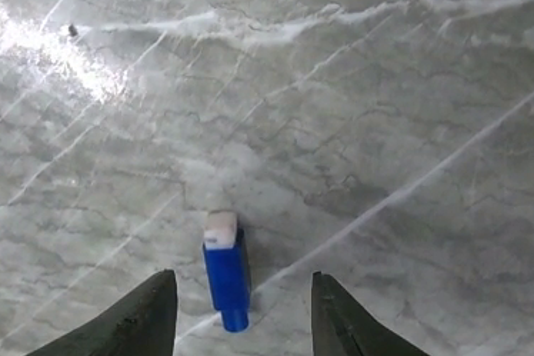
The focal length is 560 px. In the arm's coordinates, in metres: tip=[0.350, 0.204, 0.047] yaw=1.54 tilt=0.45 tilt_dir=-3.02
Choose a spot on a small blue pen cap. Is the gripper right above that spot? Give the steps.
Small blue pen cap: pixel (223, 236)
Going straight down, the gripper lands at: (251, 235)
Error right in the picture ≈ -0.008 m
Error up in the picture ≈ 0.002 m
Picture right, in the arm's axes = (cos(yaw), sin(yaw)) = (cos(1.54), sin(1.54)) = (0.031, 1.000)
Picture up, in the arm's axes = (-sin(yaw), cos(yaw)) = (-1.000, 0.031)
Move = error right * picture right + error up * picture up = -0.008 * (0.031, 1.000) + 0.002 * (-1.000, 0.031) = (-0.002, -0.008) m
Target = tip + move = (0.350, 0.204) + (-0.002, -0.008) = (0.348, 0.196) m
Length of the move = sqrt((-0.002)^2 + (-0.008)^2) = 0.008 m
Lined up (within 0.02 m)? 0.008 < 0.02, so yes
